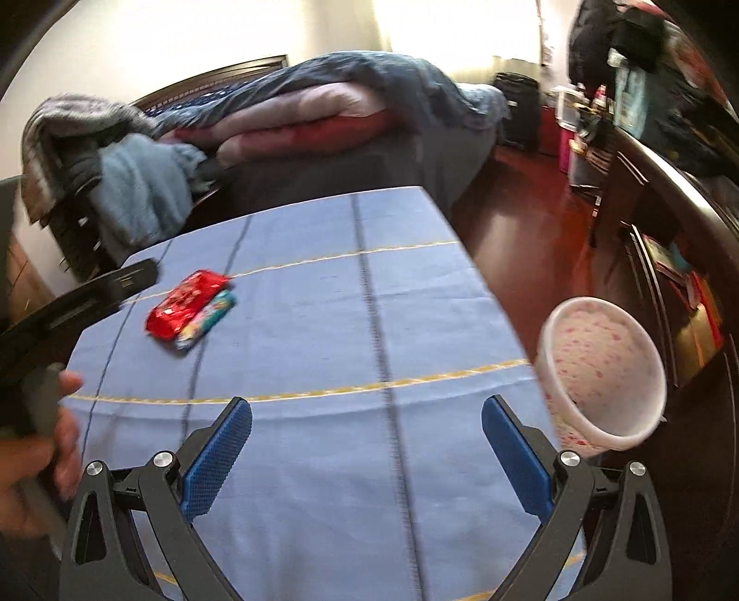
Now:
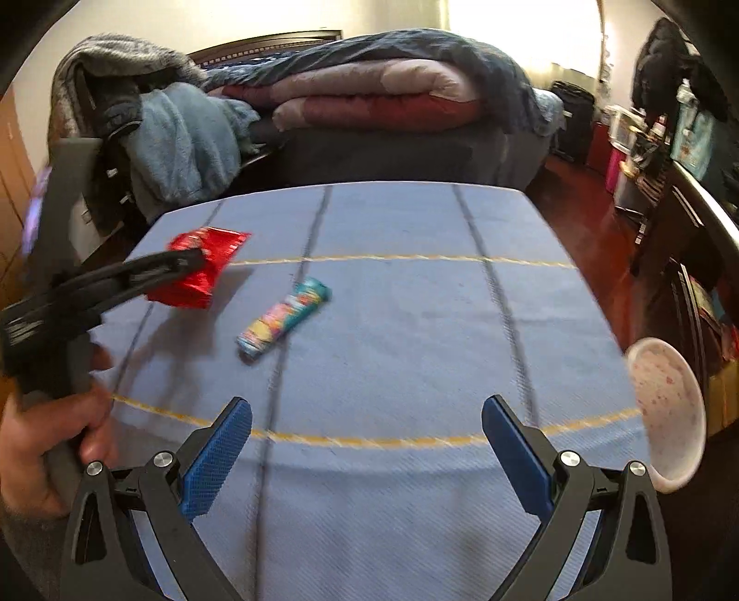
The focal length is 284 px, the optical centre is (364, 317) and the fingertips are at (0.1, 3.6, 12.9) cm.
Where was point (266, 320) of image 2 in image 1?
[191, 325]
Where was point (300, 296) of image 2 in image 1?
[214, 304]
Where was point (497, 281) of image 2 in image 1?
[367, 269]
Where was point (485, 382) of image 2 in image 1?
[341, 349]
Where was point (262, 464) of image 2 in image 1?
[185, 421]
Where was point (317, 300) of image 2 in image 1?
[226, 305]
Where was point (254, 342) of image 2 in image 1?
[182, 340]
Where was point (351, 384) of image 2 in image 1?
[242, 360]
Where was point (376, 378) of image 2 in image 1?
[259, 354]
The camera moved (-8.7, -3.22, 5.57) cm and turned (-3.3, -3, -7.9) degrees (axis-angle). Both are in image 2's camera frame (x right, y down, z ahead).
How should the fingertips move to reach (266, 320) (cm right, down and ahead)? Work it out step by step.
Same point in image 1: (191, 325)
Lens distortion: too large to triangulate
Depth ~ 19.8 cm
Right of the camera ~ -7.2 cm
Down from the camera ~ 0.3 cm
From the fingertips = (right, down, depth) - fingertips = (-7.2, 0.3, 19.8) - (0.1, 3.6, 12.9) = (-7.3, -3.3, 6.9) cm
Between the fingers? no
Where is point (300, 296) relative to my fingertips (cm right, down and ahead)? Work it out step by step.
Same point in image 1: (214, 304)
Lens distortion: too large to triangulate
Depth ~ 21.0 cm
Right of the camera = (x - centre x) * depth / focal length = (300 - 364) * 21.0 / 284 = -4.7 cm
Down from the camera = (y - centre y) * depth / focal length = (296 - 317) * 21.0 / 284 = -1.6 cm
From the fingertips = (right, down, depth) - fingertips = (-4.7, -1.6, 21.0) - (0.1, 3.6, 12.9) = (-4.8, -5.2, 8.1) cm
Between the fingers? no
